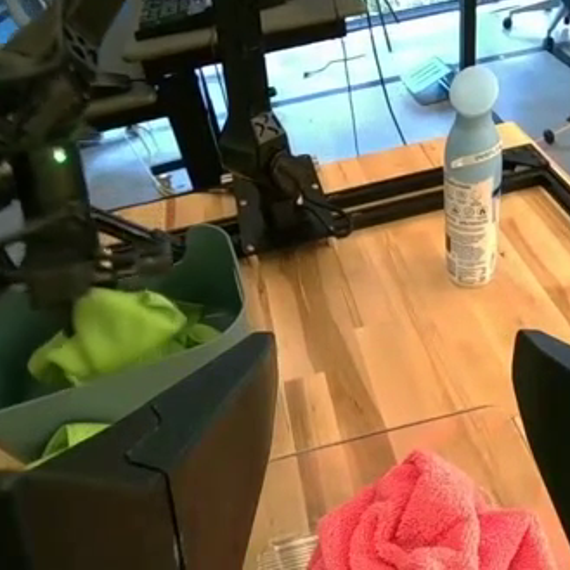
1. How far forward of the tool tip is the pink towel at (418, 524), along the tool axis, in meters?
0.198m
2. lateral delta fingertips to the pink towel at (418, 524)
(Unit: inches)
right 1.4in
